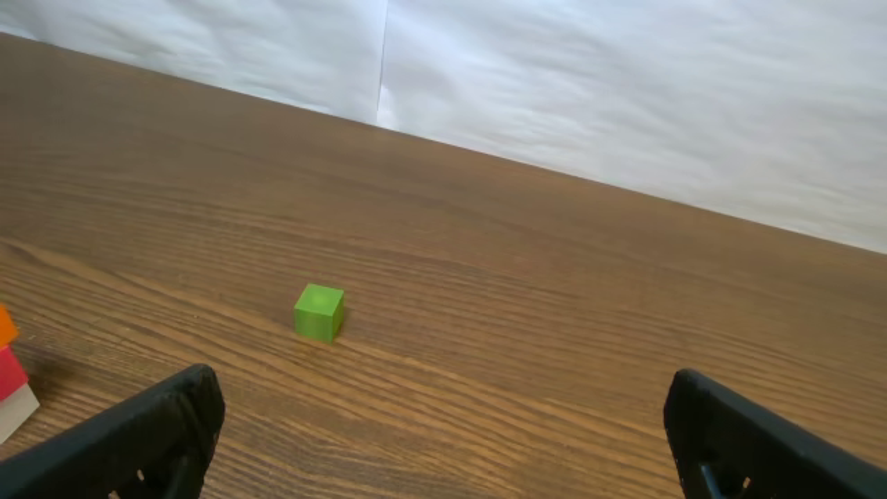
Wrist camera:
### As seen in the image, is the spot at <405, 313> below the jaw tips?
Nope.

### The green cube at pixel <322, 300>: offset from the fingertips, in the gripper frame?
You'd move 87 millimeters left, 104 millimeters down and 188 millimeters forward.

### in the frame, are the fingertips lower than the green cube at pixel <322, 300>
Yep.

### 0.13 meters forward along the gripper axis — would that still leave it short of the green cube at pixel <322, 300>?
Yep.

